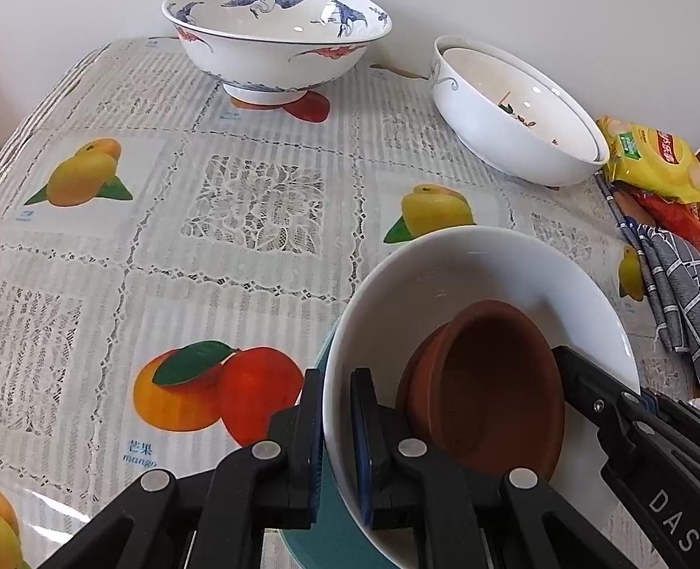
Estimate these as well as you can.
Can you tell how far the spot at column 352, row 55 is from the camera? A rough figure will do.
The camera is 215 mm from the spot at column 352, row 55.
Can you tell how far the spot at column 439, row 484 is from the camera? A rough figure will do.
The camera is 65 mm from the spot at column 439, row 484.
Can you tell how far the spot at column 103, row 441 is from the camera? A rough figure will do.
The camera is 126 mm from the spot at column 103, row 441.
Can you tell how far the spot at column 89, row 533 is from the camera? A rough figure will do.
The camera is 42 mm from the spot at column 89, row 533.
